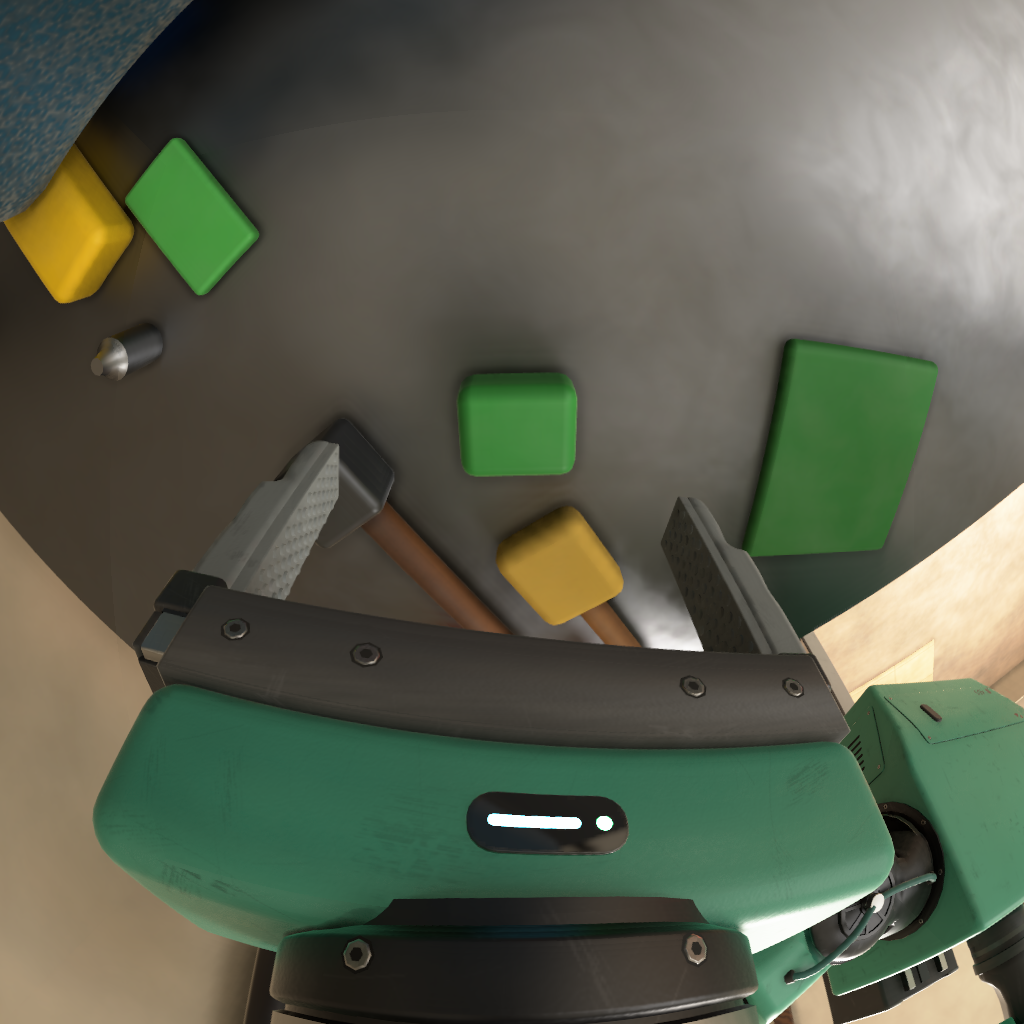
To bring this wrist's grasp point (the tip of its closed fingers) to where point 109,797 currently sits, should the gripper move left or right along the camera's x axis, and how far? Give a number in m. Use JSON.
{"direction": "left", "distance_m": 0.045}

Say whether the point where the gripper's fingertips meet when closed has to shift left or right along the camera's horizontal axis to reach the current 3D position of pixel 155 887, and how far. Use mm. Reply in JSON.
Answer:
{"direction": "left", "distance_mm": 43}

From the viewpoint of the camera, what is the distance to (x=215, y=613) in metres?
0.07

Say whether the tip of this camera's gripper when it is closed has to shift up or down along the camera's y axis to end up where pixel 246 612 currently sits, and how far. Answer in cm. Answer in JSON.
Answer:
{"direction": "down", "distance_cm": 2.1}

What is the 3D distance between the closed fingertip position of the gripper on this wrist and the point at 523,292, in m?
0.14

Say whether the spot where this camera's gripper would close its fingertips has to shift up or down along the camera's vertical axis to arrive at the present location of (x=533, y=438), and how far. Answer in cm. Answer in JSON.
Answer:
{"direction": "up", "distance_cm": 3.1}

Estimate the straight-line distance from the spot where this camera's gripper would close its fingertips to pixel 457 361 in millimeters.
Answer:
129

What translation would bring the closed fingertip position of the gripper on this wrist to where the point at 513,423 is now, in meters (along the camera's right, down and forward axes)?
(0.002, -0.038, 0.084)

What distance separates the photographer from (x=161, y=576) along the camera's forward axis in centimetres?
34.3

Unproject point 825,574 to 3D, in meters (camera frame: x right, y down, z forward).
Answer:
(0.245, 0.049, 0.347)

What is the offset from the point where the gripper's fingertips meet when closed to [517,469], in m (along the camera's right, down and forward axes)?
(0.004, -0.016, 0.097)

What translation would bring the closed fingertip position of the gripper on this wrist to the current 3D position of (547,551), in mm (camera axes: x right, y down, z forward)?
(22, 28, 131)

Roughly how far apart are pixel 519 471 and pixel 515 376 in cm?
4.9

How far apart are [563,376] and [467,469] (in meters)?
0.07

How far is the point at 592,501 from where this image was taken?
12.24 inches

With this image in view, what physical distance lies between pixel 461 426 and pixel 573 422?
56 millimetres

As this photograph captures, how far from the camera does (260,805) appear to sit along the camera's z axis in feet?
0.15

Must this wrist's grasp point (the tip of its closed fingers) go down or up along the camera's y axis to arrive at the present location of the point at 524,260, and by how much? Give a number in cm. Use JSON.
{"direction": "up", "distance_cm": 12.2}

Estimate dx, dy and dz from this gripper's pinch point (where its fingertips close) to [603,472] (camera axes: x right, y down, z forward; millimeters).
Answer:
(56, -18, 136)

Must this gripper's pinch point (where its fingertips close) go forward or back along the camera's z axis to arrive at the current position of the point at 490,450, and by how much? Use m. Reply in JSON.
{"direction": "forward", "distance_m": 0.091}
